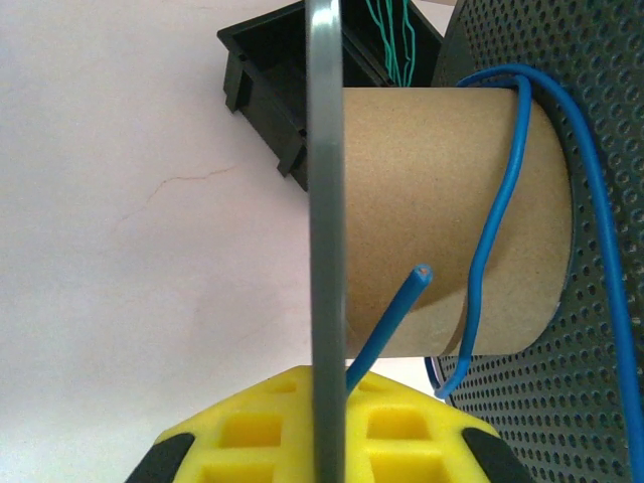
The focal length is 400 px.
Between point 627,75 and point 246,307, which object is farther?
point 246,307

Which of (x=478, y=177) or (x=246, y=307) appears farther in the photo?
(x=246, y=307)

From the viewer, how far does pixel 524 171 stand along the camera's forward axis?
9.8 centimetres

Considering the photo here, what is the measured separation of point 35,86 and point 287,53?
0.254 meters

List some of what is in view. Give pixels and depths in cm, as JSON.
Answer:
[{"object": "cardboard core", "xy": [433, 201], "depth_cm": 9.4}]

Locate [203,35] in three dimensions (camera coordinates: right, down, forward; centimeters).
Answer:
(-13.5, -23.2, 44.4)

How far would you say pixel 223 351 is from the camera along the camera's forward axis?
34.8cm

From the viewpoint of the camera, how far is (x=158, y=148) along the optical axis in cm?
38.6

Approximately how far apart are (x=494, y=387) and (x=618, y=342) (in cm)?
6.1

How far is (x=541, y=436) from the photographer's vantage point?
0.110m

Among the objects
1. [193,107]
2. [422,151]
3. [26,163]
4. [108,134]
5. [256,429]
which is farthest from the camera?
[193,107]

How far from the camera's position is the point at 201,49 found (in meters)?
0.438

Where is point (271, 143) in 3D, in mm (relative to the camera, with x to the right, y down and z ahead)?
(-54, -102, 416)

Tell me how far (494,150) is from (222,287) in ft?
1.004

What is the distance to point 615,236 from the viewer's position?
0.277 feet

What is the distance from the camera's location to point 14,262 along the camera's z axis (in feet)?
1.039

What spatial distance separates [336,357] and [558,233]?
77 mm

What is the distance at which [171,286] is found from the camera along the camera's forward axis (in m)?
0.350
